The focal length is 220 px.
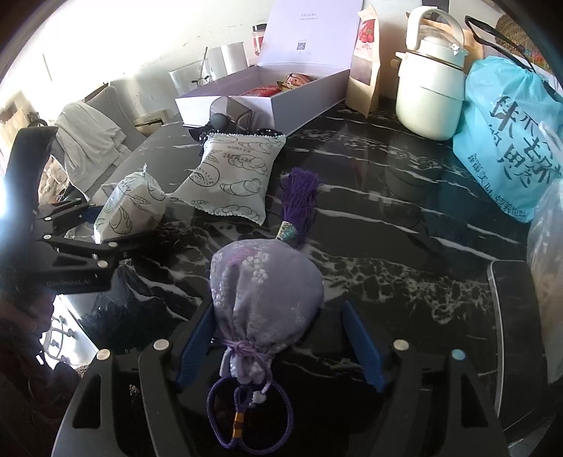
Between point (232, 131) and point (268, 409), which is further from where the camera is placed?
point (232, 131)

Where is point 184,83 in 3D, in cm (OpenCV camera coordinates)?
(-17.9, -29.9, 29.2)

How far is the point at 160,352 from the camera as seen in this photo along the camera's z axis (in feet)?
0.210

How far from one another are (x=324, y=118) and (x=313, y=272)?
254mm

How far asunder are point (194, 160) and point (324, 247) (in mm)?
202

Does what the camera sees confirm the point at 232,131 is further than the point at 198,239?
Yes

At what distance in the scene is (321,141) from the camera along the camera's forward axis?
0.231 meters

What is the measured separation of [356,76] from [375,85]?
0.143 ft

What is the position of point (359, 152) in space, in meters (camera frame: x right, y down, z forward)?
(0.088, -0.101, 0.212)

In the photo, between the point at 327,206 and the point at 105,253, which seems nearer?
the point at 105,253

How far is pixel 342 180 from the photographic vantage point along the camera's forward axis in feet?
0.618

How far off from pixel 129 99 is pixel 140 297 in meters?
1.183

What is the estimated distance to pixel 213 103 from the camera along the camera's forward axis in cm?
21.5

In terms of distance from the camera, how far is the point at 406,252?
0.456ft

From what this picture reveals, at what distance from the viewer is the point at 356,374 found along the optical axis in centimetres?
10.1

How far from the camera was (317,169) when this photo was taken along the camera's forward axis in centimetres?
20.1

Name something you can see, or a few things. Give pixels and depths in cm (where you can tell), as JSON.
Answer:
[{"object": "open white box", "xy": [267, 94]}, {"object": "cream kettle", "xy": [429, 94], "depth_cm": 16.6}, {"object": "dark case", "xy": [229, 112], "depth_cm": 21.0}, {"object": "kraft pouch", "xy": [366, 59]}, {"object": "lilac floral sachet", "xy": [264, 285], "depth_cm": 9.9}, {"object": "blue bag", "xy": [510, 133]}]

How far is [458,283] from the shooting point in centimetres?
11.8
